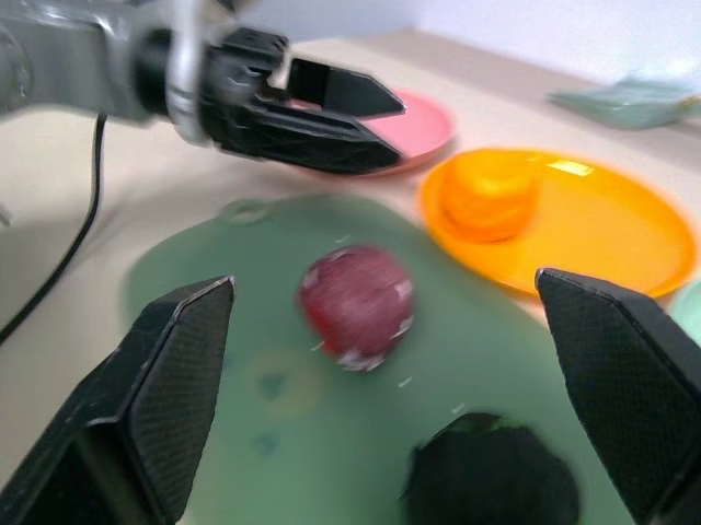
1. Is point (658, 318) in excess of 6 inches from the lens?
No
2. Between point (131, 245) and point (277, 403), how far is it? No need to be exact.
7 inches
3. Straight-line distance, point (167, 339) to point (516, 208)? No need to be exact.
11 inches
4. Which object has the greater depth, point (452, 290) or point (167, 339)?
Point (452, 290)
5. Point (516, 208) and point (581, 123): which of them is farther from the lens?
Point (581, 123)
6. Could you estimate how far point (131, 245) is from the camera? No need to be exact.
12 inches
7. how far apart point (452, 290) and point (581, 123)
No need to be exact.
14 inches
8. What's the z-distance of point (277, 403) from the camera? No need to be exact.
8 inches
